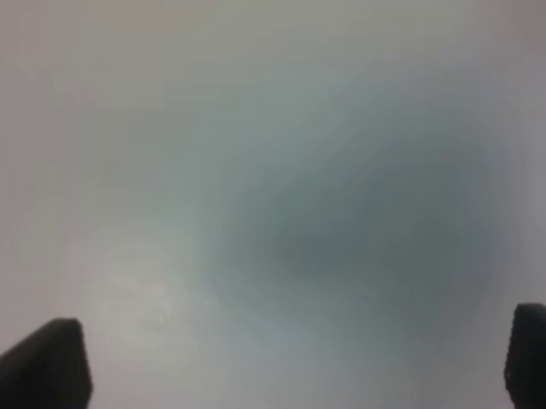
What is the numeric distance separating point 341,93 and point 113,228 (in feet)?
0.499

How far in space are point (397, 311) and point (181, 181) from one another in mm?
142

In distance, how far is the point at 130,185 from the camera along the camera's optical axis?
0.299 metres

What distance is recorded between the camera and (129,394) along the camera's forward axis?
0.950 ft

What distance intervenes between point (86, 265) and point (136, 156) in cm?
6.8

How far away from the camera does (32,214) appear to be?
0.981 feet

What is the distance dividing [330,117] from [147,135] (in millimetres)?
107

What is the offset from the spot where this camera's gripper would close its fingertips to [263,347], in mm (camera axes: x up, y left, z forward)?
(-49, 9, 171)

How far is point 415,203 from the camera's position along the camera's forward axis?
0.967ft

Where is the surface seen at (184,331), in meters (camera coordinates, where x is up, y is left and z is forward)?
(-0.071, 0.051, 0.292)

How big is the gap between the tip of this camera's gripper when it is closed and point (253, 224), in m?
0.178

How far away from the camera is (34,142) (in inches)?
11.94

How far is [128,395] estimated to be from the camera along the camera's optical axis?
0.290m

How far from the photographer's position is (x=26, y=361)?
0.096 meters

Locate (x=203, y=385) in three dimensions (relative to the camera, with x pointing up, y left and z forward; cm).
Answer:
(-10.0, 4.0, 29.0)

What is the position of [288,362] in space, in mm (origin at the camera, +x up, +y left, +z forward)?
(-88, -8, 290)

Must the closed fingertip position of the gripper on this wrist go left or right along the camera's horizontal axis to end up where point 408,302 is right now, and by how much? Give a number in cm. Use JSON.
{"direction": "right", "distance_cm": 7.2}

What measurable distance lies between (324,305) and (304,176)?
0.242ft

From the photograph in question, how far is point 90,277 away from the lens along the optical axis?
295 mm

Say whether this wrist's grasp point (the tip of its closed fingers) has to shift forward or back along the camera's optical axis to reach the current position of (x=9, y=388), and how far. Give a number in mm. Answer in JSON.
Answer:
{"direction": "back", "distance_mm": 31}

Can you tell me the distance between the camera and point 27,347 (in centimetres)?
10.2

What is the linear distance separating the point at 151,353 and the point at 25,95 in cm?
16.6
